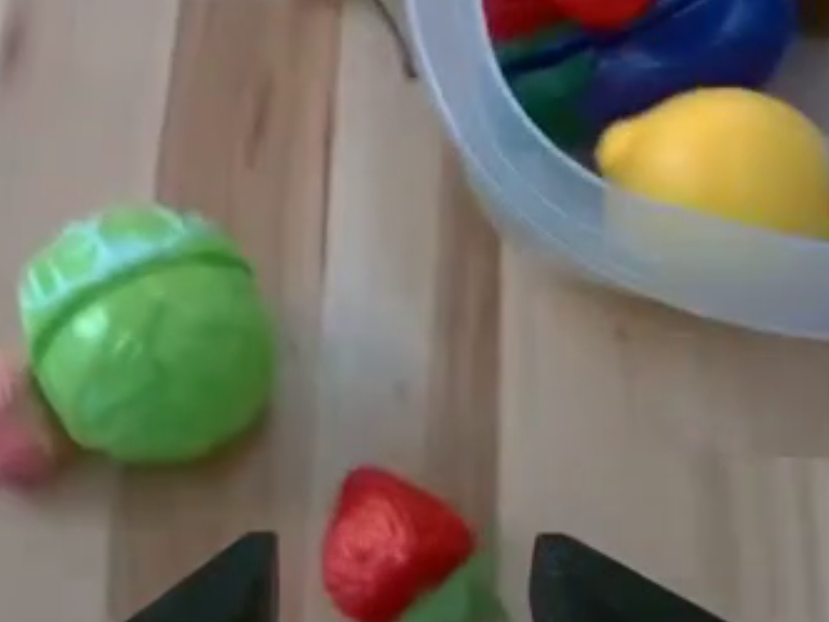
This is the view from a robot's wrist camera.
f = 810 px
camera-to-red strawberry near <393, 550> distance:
6.0 inches
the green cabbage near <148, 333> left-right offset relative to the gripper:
1.8 inches left
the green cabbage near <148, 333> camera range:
5.7 inches
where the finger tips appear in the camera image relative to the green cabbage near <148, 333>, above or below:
below
